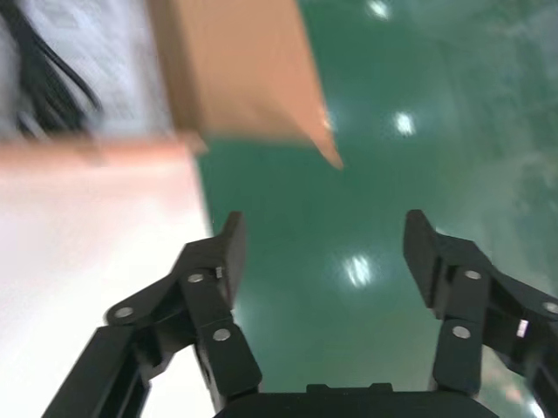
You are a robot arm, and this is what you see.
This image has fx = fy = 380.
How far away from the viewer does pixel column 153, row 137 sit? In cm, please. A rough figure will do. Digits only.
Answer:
38
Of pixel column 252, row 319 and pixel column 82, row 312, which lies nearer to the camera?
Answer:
pixel column 82, row 312
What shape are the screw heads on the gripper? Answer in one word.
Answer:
Round
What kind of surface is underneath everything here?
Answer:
It is a glossy green surface, like a painted floor, that reflects bright lights.
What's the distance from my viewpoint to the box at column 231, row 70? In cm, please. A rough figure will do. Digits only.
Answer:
44
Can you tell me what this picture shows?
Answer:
A black two-fingered gripper is held open above a shiny green floor, next to what looks like an open cardboard box with a white flap and black cables inside.
